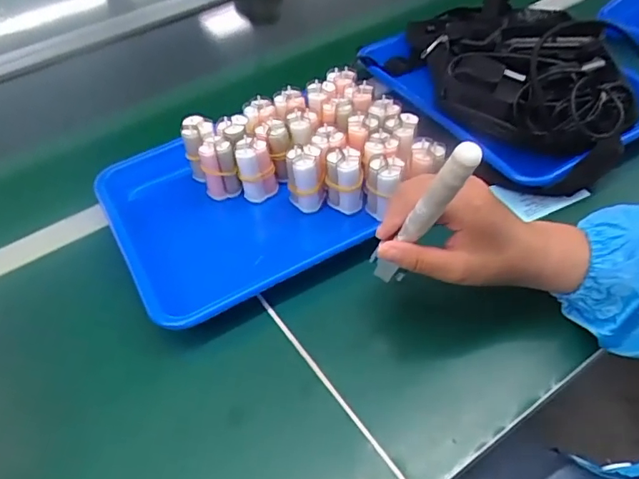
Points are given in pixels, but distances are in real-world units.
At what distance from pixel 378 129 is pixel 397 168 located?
0.059 metres

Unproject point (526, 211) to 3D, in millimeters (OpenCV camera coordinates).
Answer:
(209, -28, 520)

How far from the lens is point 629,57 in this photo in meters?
0.595

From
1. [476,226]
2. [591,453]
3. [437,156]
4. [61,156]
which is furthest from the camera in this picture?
[61,156]

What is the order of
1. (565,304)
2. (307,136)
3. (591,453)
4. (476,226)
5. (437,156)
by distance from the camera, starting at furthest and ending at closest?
1. (591,453)
2. (307,136)
3. (437,156)
4. (565,304)
5. (476,226)

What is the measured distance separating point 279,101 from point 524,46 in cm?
30.7

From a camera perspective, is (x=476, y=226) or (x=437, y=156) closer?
(x=476, y=226)

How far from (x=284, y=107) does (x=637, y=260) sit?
0.361 meters

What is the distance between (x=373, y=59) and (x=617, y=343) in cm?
45.3

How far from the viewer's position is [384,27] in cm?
164.4

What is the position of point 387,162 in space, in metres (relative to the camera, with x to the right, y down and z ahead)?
(0.063, -0.072, 0.482)

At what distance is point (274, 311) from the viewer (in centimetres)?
46.3

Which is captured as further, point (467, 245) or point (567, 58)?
point (567, 58)

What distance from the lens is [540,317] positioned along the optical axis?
436mm

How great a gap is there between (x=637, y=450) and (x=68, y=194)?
66.94 inches

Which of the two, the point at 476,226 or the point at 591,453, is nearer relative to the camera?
the point at 476,226

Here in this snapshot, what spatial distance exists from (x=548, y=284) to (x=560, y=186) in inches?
6.01

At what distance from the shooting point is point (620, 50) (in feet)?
1.929

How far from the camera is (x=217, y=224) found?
21.94 inches

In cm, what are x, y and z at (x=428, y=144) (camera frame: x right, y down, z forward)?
(10.5, -9.2, 49.5)

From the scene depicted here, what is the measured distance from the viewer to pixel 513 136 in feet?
1.741

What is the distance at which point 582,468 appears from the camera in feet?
1.582

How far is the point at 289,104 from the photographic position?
56.2 cm
